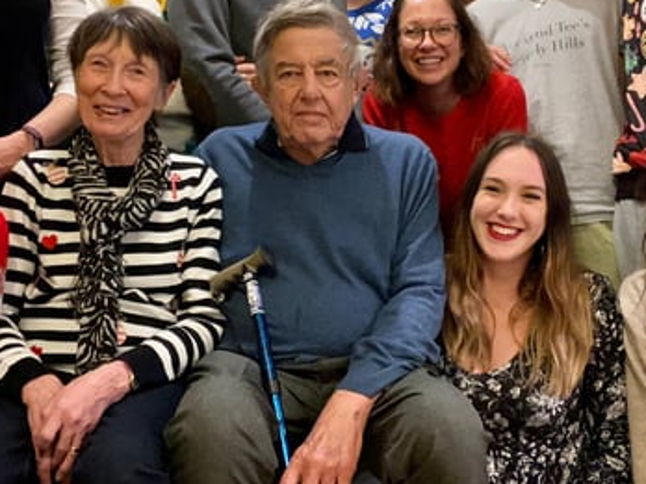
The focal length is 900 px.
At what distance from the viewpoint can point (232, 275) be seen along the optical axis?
6.60 feet

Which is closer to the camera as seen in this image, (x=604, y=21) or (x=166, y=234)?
(x=166, y=234)

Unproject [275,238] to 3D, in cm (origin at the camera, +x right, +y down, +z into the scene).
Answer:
(-11, -1, 211)

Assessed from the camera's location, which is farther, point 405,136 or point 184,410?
point 405,136

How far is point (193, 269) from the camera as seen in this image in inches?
79.6

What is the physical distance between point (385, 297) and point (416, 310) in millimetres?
124

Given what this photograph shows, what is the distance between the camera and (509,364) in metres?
2.01

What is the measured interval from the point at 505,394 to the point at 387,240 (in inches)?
17.4

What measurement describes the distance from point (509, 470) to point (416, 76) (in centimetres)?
110

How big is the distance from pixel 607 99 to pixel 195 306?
1342mm

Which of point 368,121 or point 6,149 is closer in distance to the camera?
point 6,149

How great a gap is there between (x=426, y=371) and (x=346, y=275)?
29cm

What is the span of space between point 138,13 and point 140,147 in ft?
1.01

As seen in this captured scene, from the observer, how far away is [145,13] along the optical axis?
206cm

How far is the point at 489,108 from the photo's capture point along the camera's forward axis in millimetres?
2449

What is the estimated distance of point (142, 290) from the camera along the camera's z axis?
6.52ft

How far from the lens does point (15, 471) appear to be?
1.74m

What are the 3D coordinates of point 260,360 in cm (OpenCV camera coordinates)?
(-14, 27, 205)

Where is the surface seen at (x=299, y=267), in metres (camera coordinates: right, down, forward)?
(-0.05, 0.06, 2.09)

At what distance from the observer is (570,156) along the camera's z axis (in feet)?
8.31

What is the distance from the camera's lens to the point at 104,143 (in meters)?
2.02
